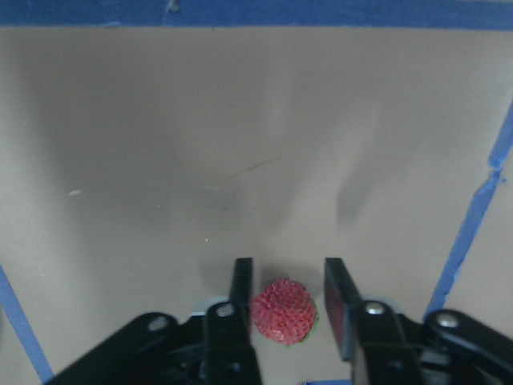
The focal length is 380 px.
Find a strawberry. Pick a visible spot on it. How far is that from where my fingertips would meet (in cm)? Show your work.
Where the fingertips would meet: at (289, 282), depth ≈ 15.9 cm
Strawberry: at (283, 310), depth ≈ 17.3 cm
Forward = object depth - fingertip depth = 17.3 - 15.9 = 1.4 cm
Right of the fingertips ≈ -0.2 cm
Down from the fingertips ≈ 1.7 cm
Total distance = sqrt(forward^2 + right^2 + down^2) = sqrt(1.4^2 + (-0.2)^2 + 1.7^2) = 2.2 cm
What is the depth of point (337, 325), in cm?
12.7
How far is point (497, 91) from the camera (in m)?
0.149
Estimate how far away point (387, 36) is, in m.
0.135
